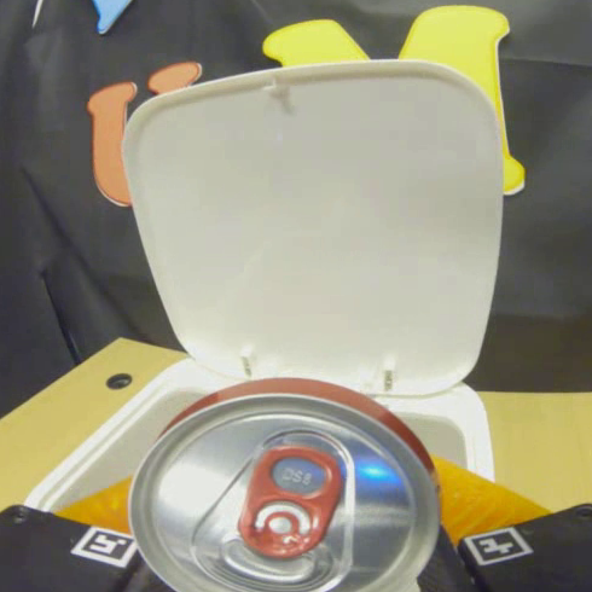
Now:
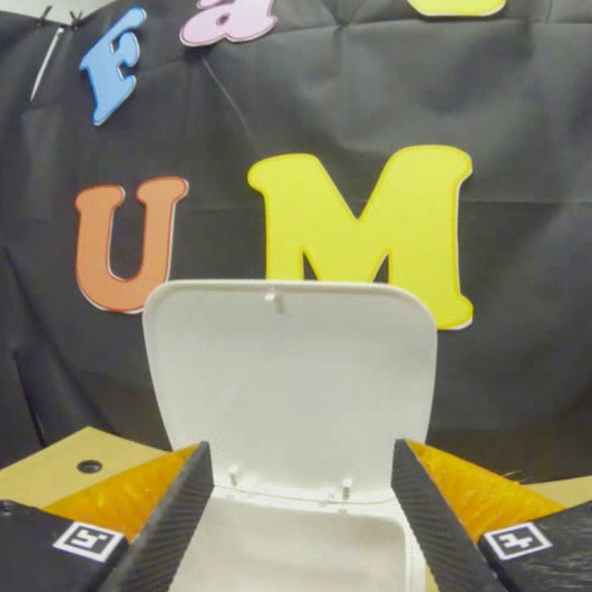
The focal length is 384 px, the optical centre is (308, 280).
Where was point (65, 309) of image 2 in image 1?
[87, 215]
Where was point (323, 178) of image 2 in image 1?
[345, 39]
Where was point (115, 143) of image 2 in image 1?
[122, 45]
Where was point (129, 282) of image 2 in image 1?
hidden
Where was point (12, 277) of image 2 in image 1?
[33, 198]
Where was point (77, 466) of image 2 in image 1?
[107, 383]
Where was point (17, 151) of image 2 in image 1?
[24, 77]
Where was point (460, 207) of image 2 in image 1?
[501, 64]
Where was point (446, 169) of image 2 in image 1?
[481, 27]
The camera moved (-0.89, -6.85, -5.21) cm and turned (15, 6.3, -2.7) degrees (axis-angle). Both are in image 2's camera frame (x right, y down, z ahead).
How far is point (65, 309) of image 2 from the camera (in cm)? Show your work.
In image 1: (87, 215)
Lens distortion: too large to triangulate
Depth by eye ~ 78.8 cm
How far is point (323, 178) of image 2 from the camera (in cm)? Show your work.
In image 1: (345, 39)
Lens distortion: too large to triangulate
Depth by eye ~ 59.2 cm
